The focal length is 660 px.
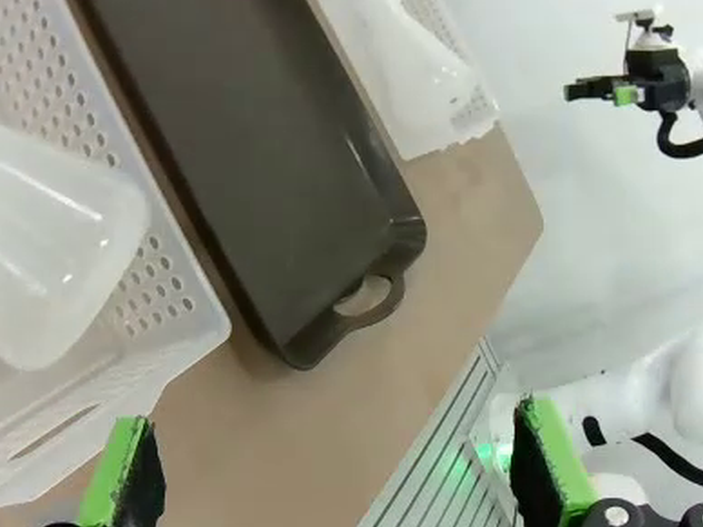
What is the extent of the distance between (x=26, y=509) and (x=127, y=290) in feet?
0.42

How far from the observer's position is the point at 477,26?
1568 millimetres

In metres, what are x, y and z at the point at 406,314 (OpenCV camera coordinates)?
(0.054, 0.049, 0.632)

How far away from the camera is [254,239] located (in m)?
0.48

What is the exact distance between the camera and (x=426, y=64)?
0.69 m

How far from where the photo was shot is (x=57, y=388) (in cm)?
31.2

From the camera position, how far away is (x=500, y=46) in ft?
5.13

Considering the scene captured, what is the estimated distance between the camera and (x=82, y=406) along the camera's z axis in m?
0.28

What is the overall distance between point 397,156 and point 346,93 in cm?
12.4

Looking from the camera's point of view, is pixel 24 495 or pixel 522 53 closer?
pixel 24 495

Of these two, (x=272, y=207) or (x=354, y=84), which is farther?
(x=354, y=84)

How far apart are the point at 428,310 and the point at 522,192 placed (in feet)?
1.63

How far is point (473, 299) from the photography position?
775mm

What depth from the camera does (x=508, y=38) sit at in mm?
1549

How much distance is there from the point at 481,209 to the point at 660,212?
0.90m

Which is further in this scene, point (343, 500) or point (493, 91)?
point (493, 91)

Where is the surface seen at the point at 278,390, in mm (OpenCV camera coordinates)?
(-51, 89, 451)

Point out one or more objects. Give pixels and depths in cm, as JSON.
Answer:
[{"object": "dark brown tray", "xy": [240, 102], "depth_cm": 52.1}]
